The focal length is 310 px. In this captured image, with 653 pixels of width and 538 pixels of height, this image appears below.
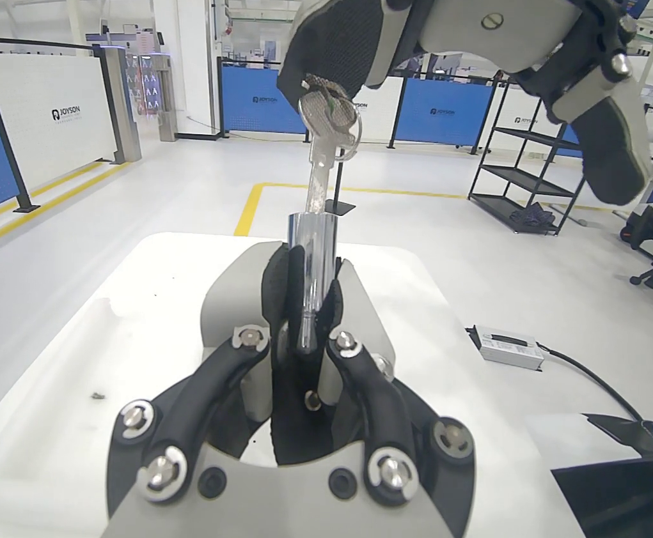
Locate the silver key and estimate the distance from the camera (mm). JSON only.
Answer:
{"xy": [324, 136], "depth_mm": 123}

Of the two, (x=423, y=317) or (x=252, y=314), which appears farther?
(x=423, y=317)

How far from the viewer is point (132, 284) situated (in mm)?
481

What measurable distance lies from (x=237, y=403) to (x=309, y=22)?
132 millimetres

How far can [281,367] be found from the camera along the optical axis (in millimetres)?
106

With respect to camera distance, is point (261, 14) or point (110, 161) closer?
point (110, 161)

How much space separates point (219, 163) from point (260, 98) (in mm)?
1810

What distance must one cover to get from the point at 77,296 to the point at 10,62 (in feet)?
6.230

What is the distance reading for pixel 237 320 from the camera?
85mm

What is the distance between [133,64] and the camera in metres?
3.770

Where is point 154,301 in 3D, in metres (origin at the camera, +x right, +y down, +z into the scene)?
(-0.274, 0.052, 0.455)

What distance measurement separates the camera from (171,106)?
4177 millimetres

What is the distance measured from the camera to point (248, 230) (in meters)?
2.128

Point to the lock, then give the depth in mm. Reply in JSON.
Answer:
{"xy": [307, 257], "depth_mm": 110}

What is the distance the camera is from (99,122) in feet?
9.176

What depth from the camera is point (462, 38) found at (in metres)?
0.140

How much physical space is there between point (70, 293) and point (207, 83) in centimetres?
415.8

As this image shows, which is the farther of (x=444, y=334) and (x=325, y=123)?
(x=444, y=334)

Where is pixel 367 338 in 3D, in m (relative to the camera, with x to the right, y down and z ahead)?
(0.012, 0.021, 0.093)
